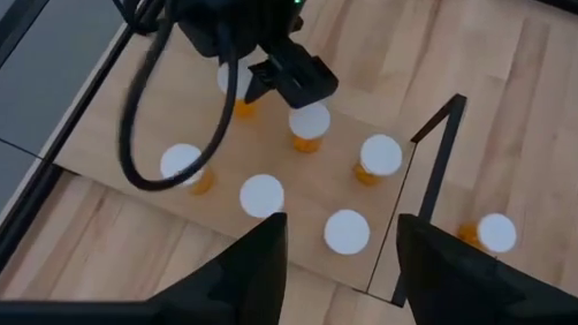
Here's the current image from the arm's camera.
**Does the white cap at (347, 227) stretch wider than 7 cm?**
Nope.

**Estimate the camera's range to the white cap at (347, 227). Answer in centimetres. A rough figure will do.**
38 cm.

